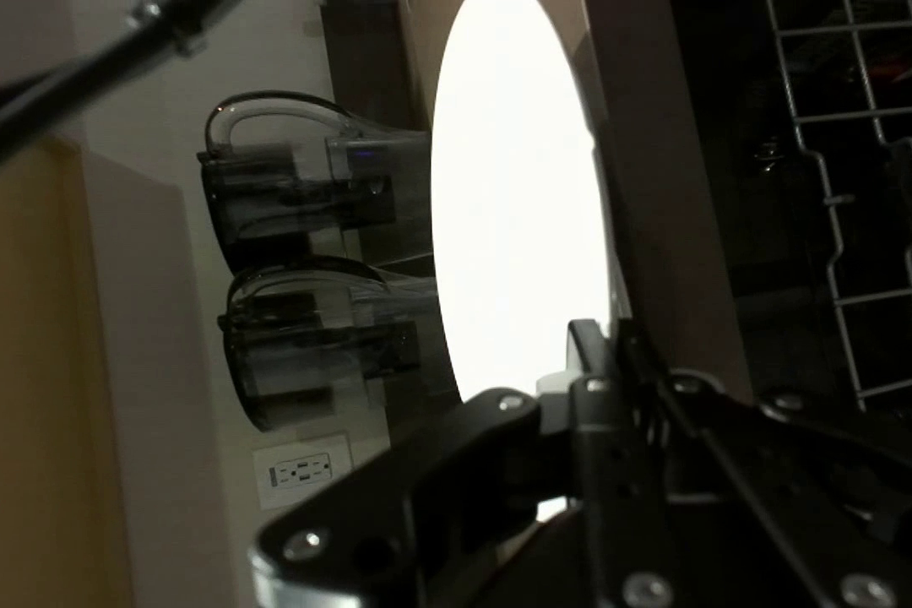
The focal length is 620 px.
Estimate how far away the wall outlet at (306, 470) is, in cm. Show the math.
Actual size ≈ 12.3 cm
Edges: (256, 481), (351, 461)
Size in pixels = √((351 − 256)² + (481 − 461)²) = 97 px
Distance = focal length × actual size ÷ size in pixels = 620 × 12.3 ÷ 97 = 78.6 cm
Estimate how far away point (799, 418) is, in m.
0.117
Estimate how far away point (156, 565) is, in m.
0.774
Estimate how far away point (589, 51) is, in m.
0.262
